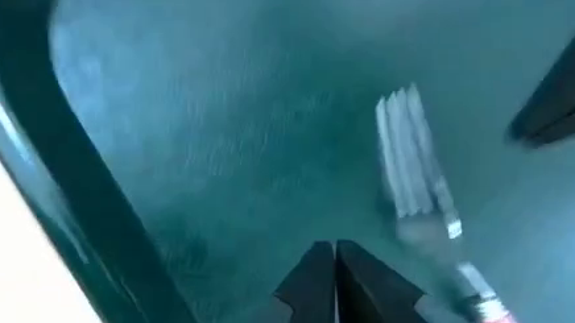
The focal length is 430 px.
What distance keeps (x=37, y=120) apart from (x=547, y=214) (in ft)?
0.701

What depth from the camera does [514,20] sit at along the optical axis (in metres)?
0.206

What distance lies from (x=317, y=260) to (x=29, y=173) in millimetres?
84

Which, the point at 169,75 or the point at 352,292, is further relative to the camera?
the point at 169,75

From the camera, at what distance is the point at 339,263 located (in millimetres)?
92

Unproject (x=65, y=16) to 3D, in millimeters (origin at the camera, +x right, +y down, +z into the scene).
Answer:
(-70, -46, 138)

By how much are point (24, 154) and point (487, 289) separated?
184mm

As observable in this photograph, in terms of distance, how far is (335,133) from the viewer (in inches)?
6.64

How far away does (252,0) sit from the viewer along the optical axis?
163 mm

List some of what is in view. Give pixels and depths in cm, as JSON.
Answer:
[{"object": "fork tines", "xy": [409, 169], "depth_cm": 17.8}]

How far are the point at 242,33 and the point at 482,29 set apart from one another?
4.50 inches

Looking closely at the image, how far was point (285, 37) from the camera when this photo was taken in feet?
0.543

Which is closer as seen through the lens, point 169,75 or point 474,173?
point 169,75

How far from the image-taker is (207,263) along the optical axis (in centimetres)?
14.5

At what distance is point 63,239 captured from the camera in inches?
4.75

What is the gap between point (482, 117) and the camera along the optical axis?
19.3cm

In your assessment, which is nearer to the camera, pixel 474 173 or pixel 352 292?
pixel 352 292

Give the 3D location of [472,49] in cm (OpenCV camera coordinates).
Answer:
(8.5, -5.1, 19.6)
